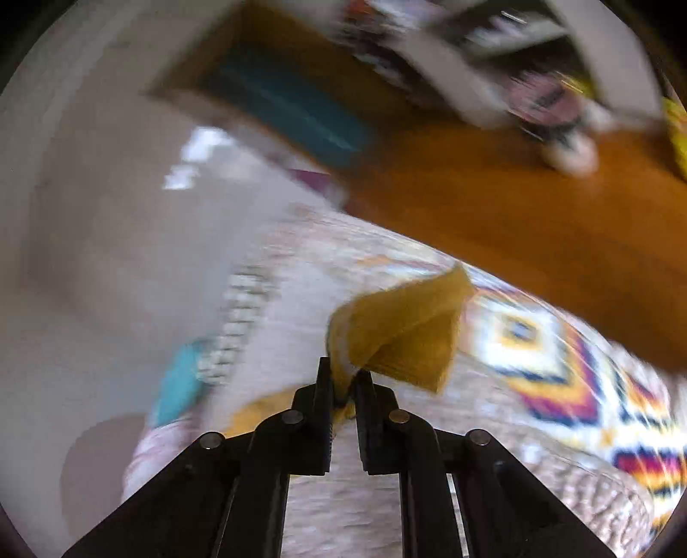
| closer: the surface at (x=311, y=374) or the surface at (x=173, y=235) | surface at (x=311, y=374) |
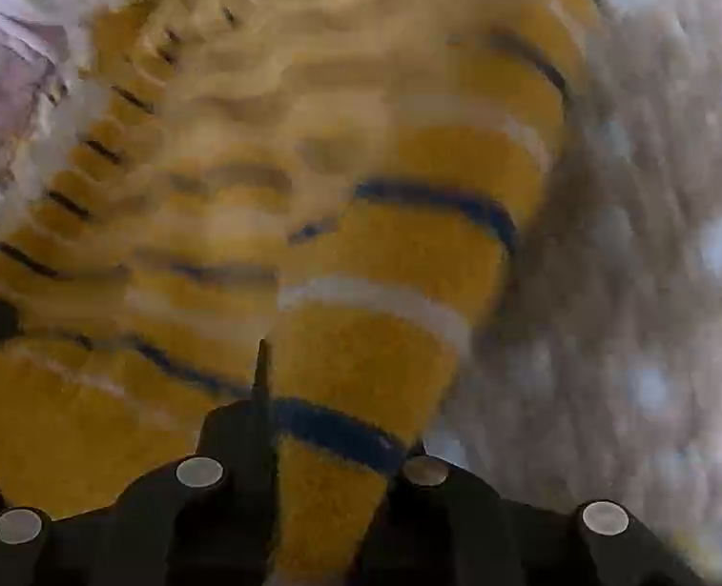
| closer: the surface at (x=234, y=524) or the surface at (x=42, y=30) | surface at (x=234, y=524) |
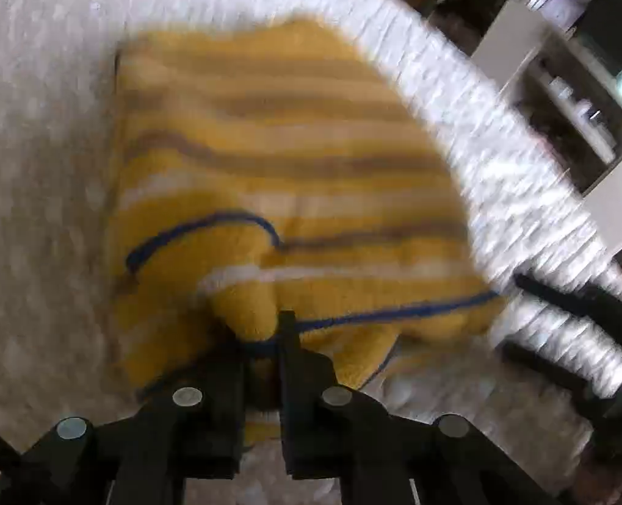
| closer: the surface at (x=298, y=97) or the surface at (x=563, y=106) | surface at (x=298, y=97) |
